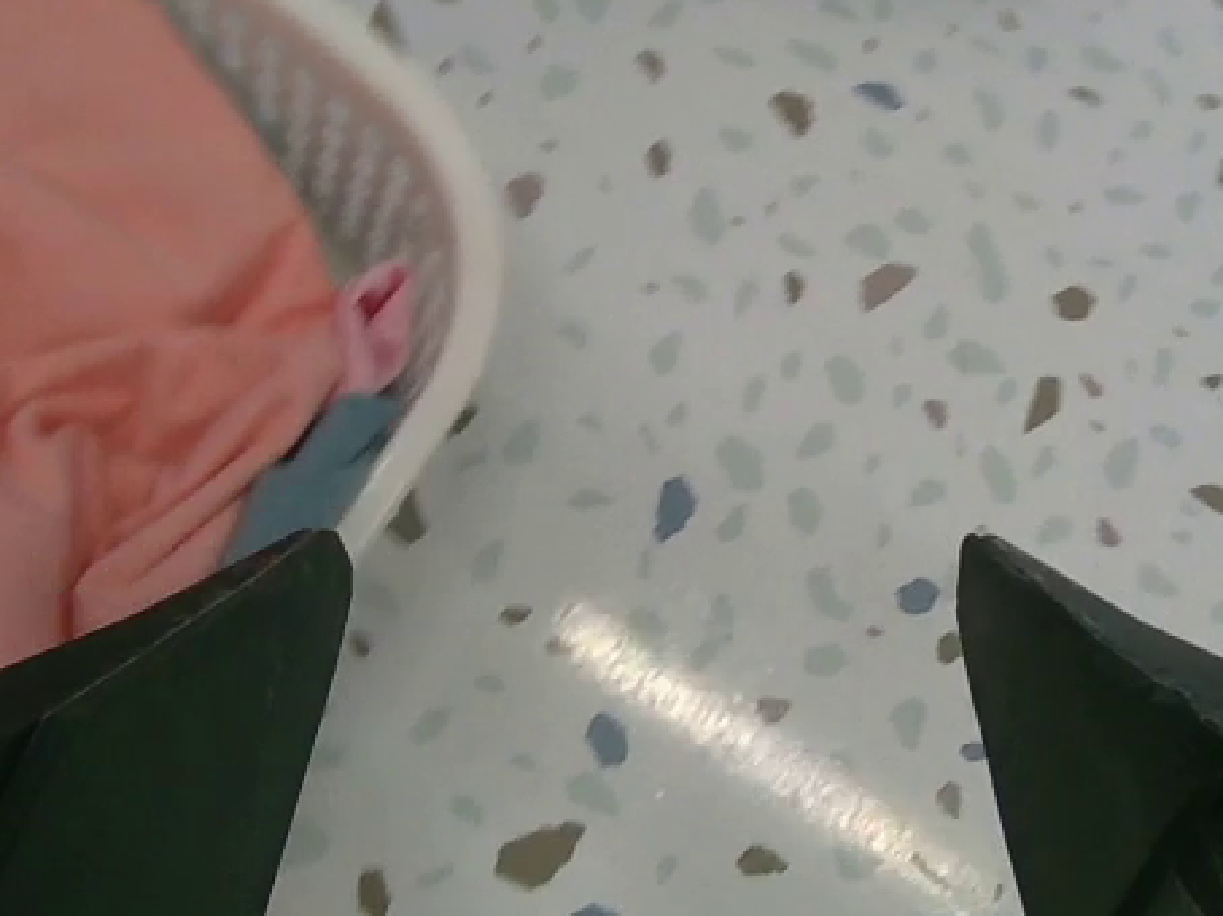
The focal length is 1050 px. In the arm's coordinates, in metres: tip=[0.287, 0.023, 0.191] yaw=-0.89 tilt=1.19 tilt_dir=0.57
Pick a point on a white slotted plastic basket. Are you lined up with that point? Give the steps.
White slotted plastic basket: at (416, 176)
Where the gripper would land if lowered vertically: (512, 656)
Offset right in the image ≈ -0.039 m
Offset up in the image ≈ 0.110 m
Image right, in the arm's axes = (cos(yaw), sin(yaw)) = (cos(-0.89), sin(-0.89)) = (0.629, -0.777)
Image up, in the arm's axes = (-sin(yaw), cos(yaw)) = (0.777, 0.629)
Move = offset right * image right + offset up * image up = -0.039 * (0.629, -0.777) + 0.110 * (0.777, 0.629) = (0.061, 0.099) m
New position = tip + move = (0.287, 0.023) + (0.061, 0.099) = (0.348, 0.122) m
Length of the move = sqrt(0.061^2 + 0.099^2) = 0.116 m
Lined up (within 0.02 m)? 0.116 >= 0.02, so no
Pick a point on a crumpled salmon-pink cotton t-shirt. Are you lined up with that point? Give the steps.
Crumpled salmon-pink cotton t-shirt: at (41, 348)
Where the gripper would land if lowered vertically: (512, 656)
Offset right in the image ≈ -0.113 m
Offset up in the image ≈ 0.056 m
Image right, in the arm's axes = (cos(yaw), sin(yaw)) = (cos(-0.89), sin(-0.89)) = (0.629, -0.777)
Image up, in the arm's axes = (-sin(yaw), cos(yaw)) = (0.777, 0.629)
Move = offset right * image right + offset up * image up = -0.113 * (0.629, -0.777) + 0.056 * (0.777, 0.629) = (-0.028, 0.123) m
New position = tip + move = (0.287, 0.023) + (-0.028, 0.123) = (0.259, 0.146) m
Length of the move = sqrt((-0.028)^2 + 0.123^2) = 0.126 m
Lined up (within 0.02 m)? 0.126 >= 0.02, so no
